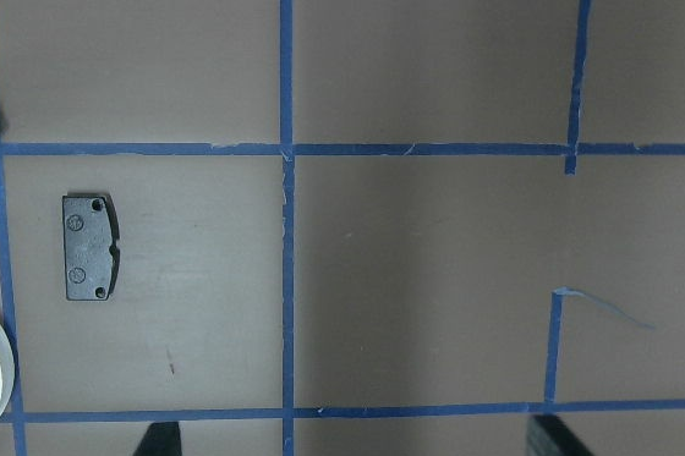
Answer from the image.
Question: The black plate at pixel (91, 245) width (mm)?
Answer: 44 mm

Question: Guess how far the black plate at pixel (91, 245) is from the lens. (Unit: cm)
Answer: 47.4 cm

